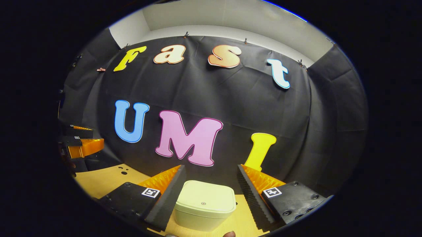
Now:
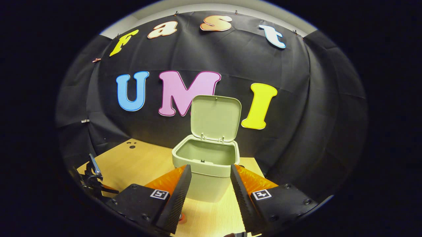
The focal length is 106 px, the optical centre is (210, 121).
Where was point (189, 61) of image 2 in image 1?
[192, 102]
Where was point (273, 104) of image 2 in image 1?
[270, 151]
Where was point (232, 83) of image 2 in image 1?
[233, 133]
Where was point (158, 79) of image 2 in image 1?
[158, 117]
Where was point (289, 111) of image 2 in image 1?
[285, 156]
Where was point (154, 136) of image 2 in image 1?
[148, 169]
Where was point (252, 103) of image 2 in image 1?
[250, 153]
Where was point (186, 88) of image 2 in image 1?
[186, 133]
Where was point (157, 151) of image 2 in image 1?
hidden
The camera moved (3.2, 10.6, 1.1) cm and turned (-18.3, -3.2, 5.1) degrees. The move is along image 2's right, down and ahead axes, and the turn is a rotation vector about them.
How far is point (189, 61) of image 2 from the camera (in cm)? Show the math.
Same point in image 1: (192, 102)
Lens distortion: too large to triangulate
Estimated depth ≈ 47.1 cm
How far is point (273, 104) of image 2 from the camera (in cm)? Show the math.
Same point in image 1: (270, 151)
Lens distortion: too large to triangulate
Estimated depth ≈ 51.6 cm
